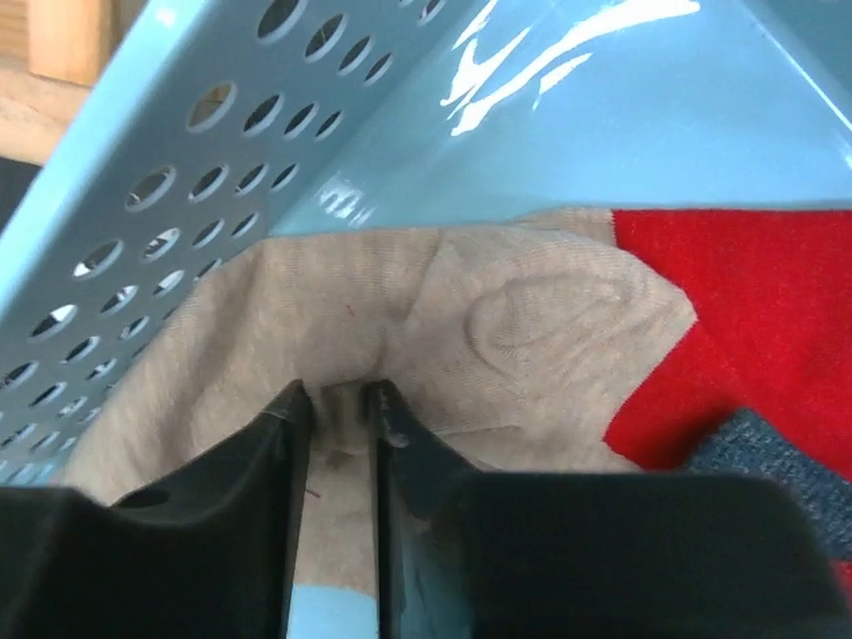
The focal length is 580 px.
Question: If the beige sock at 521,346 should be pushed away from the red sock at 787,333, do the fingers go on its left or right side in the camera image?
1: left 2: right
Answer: 2

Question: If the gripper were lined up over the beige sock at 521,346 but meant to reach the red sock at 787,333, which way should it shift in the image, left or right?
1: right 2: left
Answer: 1

